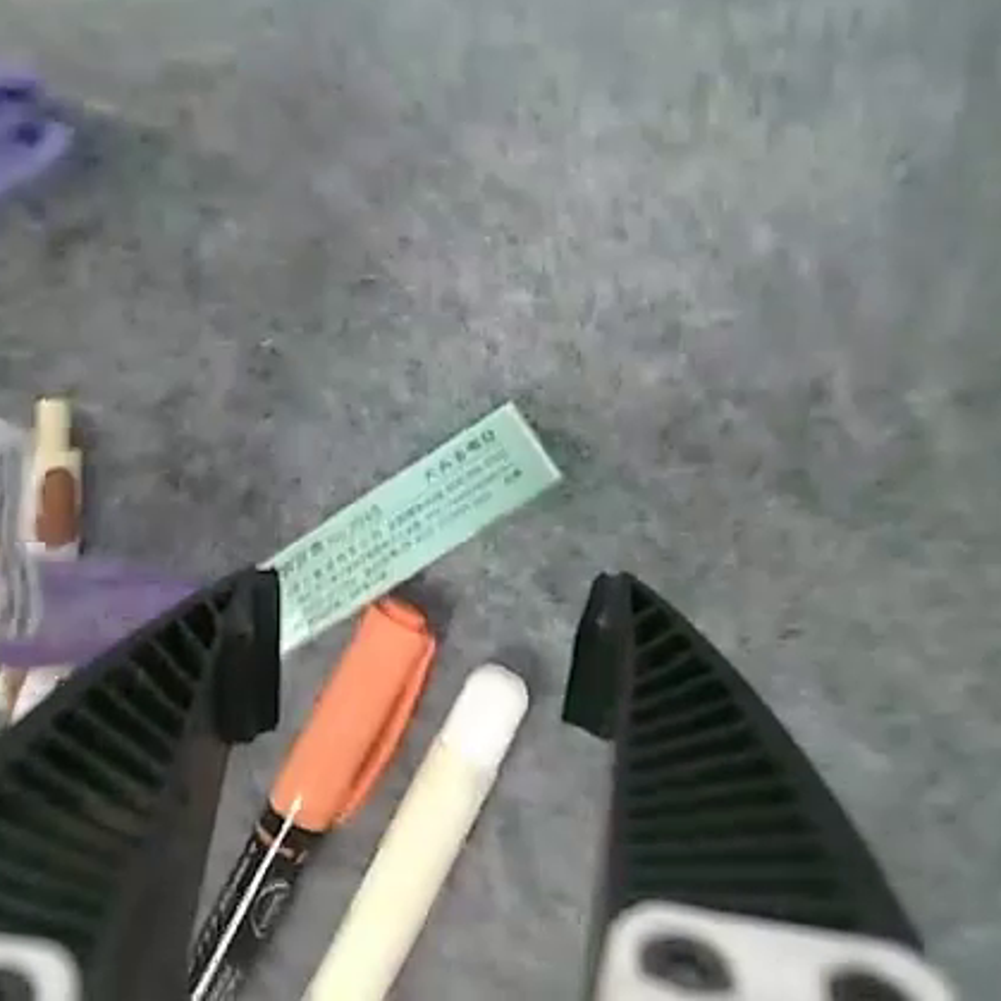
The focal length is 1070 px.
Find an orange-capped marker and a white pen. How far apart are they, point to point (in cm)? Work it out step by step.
Orange-capped marker: at (345, 741), depth ~ 18.6 cm
White pen: at (412, 870), depth ~ 18.2 cm
Gap in the image plane ~ 2.3 cm
Depth gap = 18.6 - 18.2 = 0.4 cm
Total distance = sqrt(gap in the image plane**2 + depth gap**2) = sqrt(2.3**2 + 0.4**2) = 2.3 cm
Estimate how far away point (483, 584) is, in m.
0.196
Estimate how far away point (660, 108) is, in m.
0.206
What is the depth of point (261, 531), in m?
0.206
